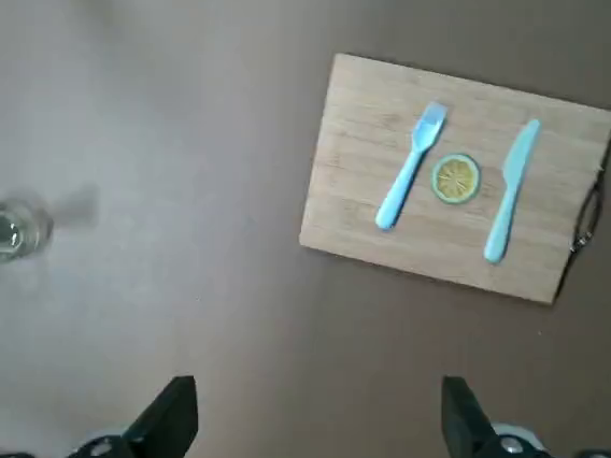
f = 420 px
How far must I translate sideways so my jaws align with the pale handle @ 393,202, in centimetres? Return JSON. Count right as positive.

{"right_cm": 6.6}

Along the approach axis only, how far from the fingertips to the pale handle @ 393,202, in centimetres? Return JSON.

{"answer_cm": 37.5}

